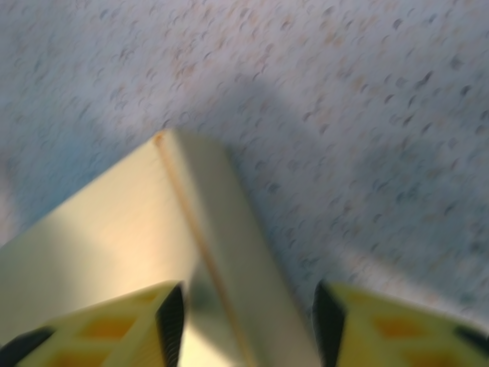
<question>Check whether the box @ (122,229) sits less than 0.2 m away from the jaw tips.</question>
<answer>yes</answer>
